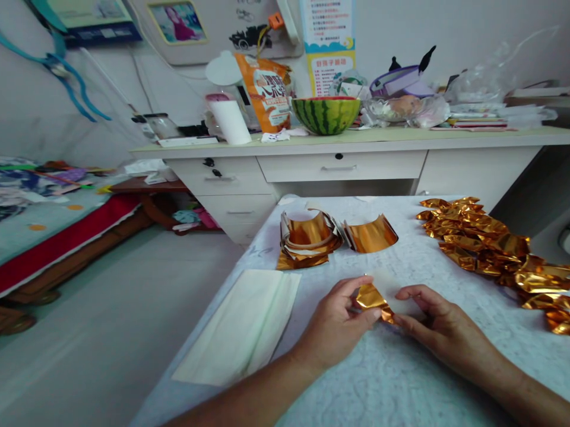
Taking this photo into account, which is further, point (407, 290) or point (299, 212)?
point (299, 212)

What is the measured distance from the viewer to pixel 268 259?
42.7 cm

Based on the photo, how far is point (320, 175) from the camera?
0.58m

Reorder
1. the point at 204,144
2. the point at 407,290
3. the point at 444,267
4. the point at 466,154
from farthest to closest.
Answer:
the point at 204,144
the point at 466,154
the point at 444,267
the point at 407,290

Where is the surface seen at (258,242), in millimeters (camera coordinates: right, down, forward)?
(-57, 92, 477)

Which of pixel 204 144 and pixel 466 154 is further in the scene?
pixel 204 144

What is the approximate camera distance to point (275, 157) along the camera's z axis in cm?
57.7

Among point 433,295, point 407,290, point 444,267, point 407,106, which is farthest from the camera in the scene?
point 407,106

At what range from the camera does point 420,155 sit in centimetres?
43.8

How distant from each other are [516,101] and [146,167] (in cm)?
179.0

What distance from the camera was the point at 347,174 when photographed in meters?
0.55

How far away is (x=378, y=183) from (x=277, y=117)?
66.6 centimetres

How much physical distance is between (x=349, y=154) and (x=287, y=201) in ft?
0.93

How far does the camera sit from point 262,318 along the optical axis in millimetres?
307

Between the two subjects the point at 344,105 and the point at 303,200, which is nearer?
the point at 344,105

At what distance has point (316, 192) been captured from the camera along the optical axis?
1.09m

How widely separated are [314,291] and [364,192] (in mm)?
871

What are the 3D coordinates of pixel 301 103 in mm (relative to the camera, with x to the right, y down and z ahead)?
(46, -389, 488)

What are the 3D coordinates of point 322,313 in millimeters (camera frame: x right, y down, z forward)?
(46, 164, 227)

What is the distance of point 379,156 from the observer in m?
0.47

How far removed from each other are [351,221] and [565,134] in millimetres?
613

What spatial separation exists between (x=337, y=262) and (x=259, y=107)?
70.3 centimetres

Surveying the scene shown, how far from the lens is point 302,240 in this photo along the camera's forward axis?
376 mm
